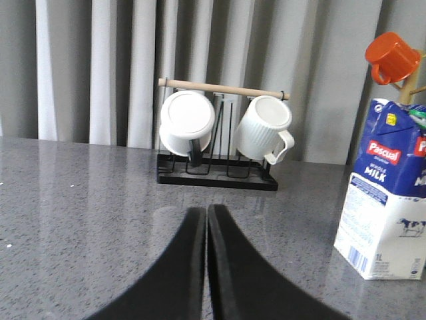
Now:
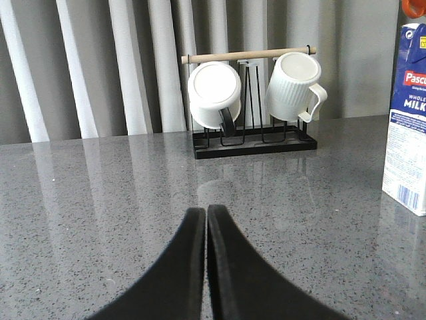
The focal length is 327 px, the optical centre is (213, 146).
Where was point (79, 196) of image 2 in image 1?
[27, 208]
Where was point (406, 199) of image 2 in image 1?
[355, 261]
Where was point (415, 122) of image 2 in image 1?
[373, 190]
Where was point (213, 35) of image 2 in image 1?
[194, 61]
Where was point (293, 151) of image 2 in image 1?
[255, 190]
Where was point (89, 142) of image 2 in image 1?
[46, 145]
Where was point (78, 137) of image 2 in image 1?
[35, 137]
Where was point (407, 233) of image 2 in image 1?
[353, 296]
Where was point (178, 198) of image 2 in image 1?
[135, 226]
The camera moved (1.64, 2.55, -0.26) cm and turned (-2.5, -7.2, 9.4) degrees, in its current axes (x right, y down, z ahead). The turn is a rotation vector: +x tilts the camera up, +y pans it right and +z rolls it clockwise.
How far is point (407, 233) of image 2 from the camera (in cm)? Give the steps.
In image 1: (353, 296)
Lens distortion: small
With the camera's turn undone = (353, 296) rotated by (2.5, 7.2, -9.4) degrees = (425, 259)
Shift in y = 259 - 233 = 26 px
Pixels from centre = 259 - 146 = 113 px
Depth = (focal length * move down - pixels from centre * move ahead) / shift = (327 * 2.55 - 113 * (-0.26)) / 26 = (833.85 - (-29.38)) / 26 = 863.23 / 26 = 33.2 cm
